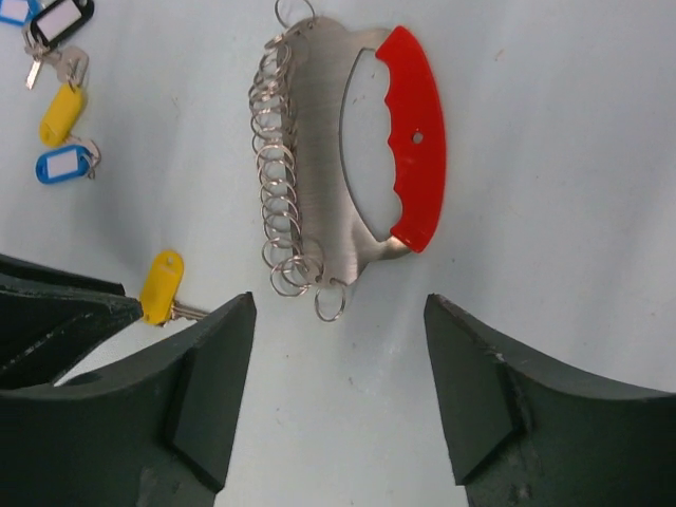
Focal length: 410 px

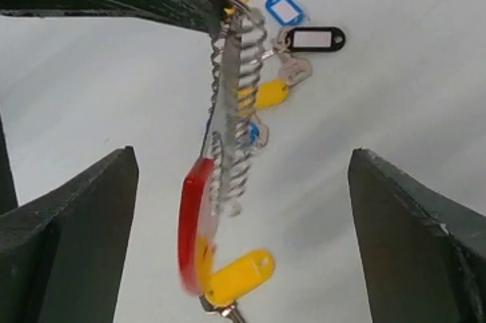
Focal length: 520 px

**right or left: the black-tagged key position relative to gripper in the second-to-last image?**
left

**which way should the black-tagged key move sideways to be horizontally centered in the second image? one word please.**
left

